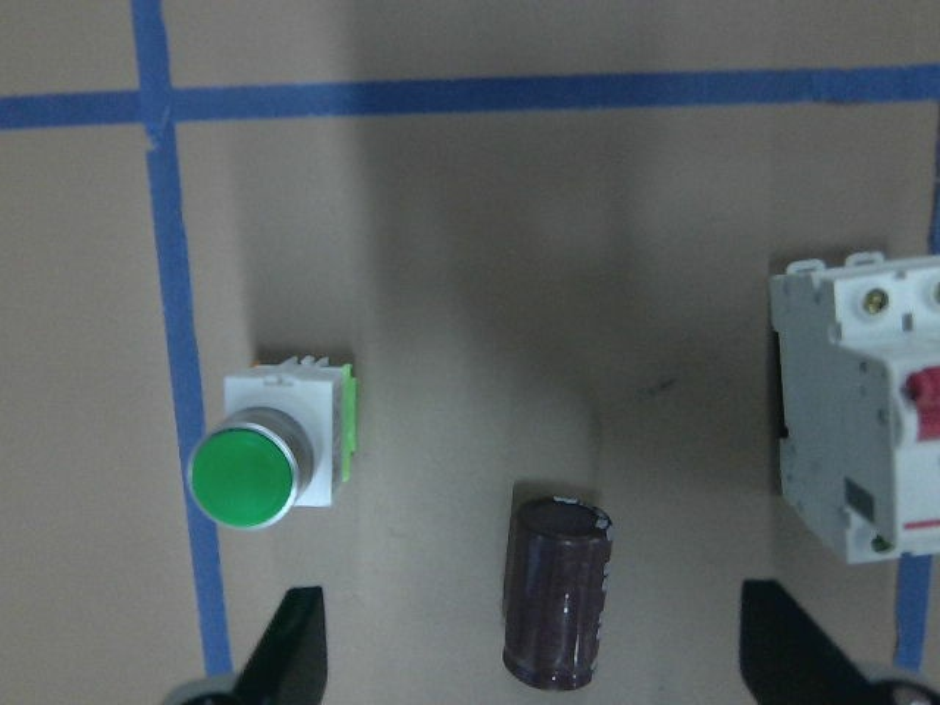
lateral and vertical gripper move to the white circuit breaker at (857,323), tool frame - right by 8 centimetres; up by 6 centimetres
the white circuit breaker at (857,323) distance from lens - 17 centimetres
